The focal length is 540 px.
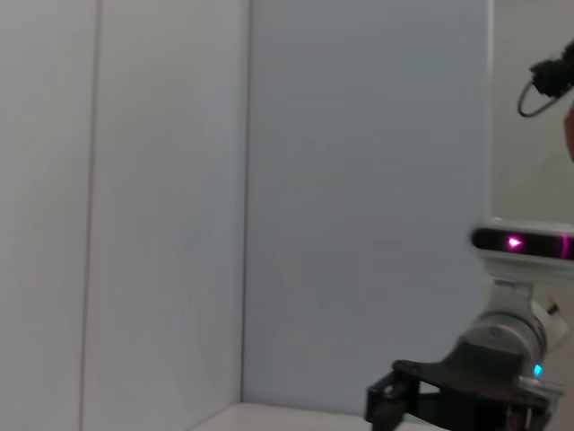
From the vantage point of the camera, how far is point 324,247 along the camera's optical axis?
813mm

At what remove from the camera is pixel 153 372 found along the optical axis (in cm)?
65.2

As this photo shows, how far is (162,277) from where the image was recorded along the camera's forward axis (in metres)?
0.664

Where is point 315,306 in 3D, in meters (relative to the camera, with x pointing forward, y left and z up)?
(0.818, -0.051, -0.133)

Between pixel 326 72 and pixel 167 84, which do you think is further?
pixel 326 72

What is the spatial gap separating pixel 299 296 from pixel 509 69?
715 mm

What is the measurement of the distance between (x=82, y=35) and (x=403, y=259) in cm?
49.6

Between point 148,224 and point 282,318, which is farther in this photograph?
point 282,318

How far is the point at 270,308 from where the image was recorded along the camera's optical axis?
842 mm

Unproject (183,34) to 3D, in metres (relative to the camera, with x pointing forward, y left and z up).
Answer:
(0.704, 0.125, 0.235)

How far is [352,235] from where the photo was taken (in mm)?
798

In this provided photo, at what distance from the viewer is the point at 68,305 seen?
528 mm

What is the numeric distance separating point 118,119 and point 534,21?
0.952m

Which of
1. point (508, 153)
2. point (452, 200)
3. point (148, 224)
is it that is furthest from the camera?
point (508, 153)

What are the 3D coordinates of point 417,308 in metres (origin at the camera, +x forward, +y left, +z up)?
(0.769, -0.191, -0.127)

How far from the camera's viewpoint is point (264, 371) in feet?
2.784

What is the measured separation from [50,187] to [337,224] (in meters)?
0.422

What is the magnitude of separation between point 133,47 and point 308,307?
1.437ft

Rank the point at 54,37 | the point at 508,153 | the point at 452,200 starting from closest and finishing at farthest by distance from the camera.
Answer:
the point at 54,37 < the point at 452,200 < the point at 508,153

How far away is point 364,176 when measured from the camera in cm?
79.2

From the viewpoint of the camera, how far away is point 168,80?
2.207 ft

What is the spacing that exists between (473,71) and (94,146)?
0.502 meters

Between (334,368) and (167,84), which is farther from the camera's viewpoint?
(334,368)
